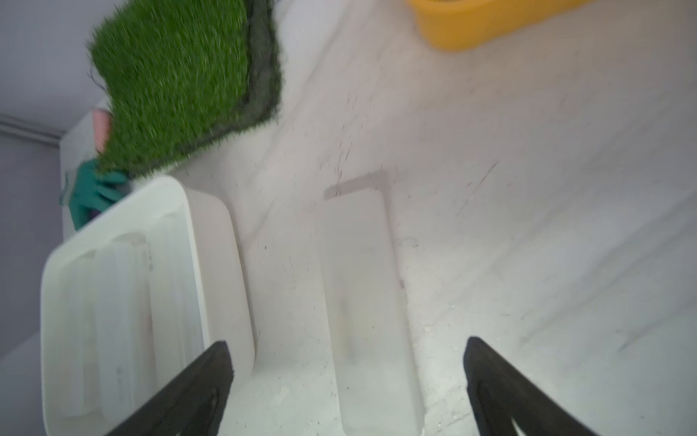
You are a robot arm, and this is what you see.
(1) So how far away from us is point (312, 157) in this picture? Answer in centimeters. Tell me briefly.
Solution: It's roughly 28.0 centimeters from the lens.
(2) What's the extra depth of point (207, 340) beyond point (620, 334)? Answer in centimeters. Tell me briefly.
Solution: My estimate is 5.4 centimeters.
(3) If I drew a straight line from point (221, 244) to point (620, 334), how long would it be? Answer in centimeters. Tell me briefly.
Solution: Looks like 34.7 centimeters.
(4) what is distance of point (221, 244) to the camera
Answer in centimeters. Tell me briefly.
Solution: Estimated at 27.4 centimeters.
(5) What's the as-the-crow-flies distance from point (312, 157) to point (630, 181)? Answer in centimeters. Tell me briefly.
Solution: About 26.4 centimeters, straight-line.
